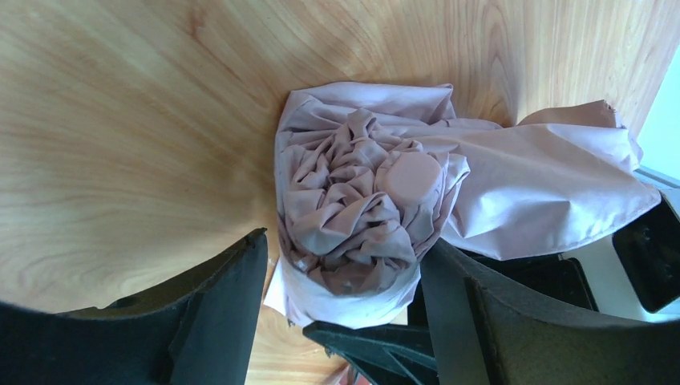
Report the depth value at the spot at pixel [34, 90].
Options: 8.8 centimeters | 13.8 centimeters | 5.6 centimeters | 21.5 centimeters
8.8 centimeters
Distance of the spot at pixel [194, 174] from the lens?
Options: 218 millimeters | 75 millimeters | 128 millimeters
128 millimeters
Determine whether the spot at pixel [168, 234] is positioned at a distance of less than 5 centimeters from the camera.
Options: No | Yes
No
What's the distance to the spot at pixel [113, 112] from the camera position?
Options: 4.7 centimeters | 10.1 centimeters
10.1 centimeters
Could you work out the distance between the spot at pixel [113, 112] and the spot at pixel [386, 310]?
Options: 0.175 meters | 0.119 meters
0.119 meters
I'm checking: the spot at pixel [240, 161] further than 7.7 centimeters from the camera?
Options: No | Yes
Yes
